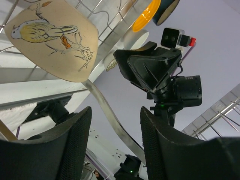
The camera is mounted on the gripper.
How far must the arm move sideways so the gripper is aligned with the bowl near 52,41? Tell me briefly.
6.1cm left.
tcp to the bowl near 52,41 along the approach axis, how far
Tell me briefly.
About 5.4cm along the axis.
